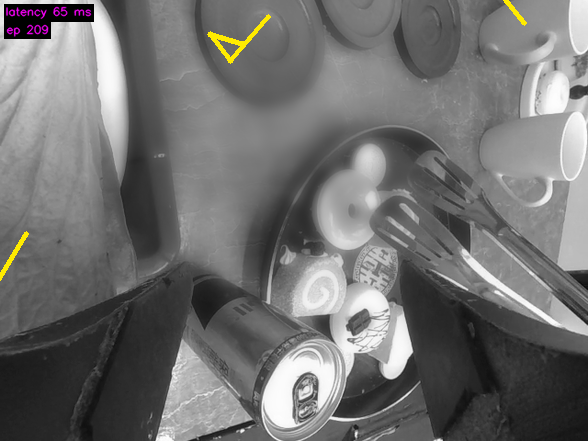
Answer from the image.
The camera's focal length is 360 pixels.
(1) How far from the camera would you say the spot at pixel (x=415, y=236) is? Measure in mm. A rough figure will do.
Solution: 221
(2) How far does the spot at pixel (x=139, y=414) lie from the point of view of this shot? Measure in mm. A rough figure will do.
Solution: 100
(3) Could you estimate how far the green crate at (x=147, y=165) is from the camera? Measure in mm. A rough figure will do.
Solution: 188
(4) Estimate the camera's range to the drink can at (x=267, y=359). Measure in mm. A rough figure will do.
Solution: 165
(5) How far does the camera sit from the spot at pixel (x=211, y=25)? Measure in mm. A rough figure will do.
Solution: 247
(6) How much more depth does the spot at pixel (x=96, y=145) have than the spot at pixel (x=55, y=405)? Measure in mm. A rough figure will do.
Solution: 55
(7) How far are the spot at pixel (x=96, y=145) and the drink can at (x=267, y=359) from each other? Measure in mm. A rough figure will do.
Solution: 113
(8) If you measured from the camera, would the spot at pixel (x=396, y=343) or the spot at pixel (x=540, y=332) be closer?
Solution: spot at pixel (x=540, y=332)
